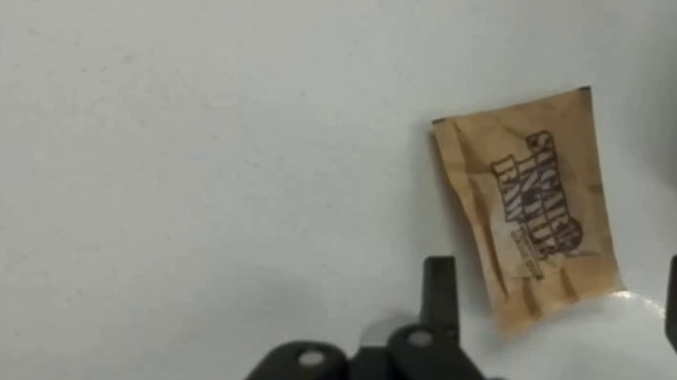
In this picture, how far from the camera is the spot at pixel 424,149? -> The camera is 186 millimeters from the spot at pixel 424,149.
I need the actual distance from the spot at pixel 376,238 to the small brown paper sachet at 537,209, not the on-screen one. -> Just about 47 millimeters.
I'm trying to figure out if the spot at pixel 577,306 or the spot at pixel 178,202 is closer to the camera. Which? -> Closer: the spot at pixel 178,202
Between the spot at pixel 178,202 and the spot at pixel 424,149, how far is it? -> Just about 63 millimeters.
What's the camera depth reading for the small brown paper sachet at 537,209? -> About 194 millimeters from the camera.
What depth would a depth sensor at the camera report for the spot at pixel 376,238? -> 185 millimeters, roughly.
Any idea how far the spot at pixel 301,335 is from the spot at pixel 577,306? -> They're about 83 millimeters apart.
